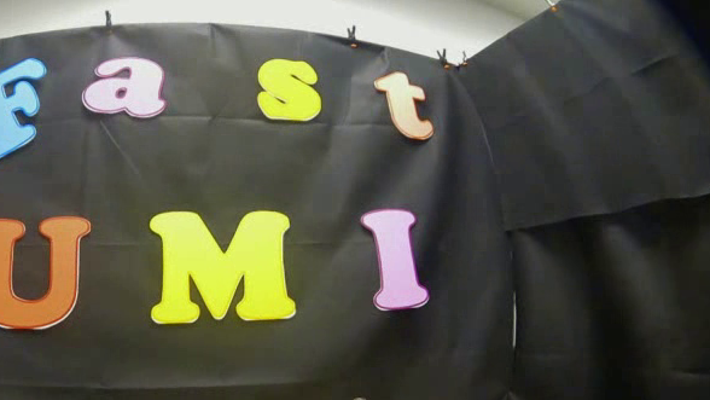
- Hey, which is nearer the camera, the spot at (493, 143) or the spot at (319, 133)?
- the spot at (319, 133)
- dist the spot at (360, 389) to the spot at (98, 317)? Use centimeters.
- roughly 65.8 centimeters
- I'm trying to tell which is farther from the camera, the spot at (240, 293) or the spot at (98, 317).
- the spot at (240, 293)
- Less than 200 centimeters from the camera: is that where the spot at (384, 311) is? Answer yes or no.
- yes
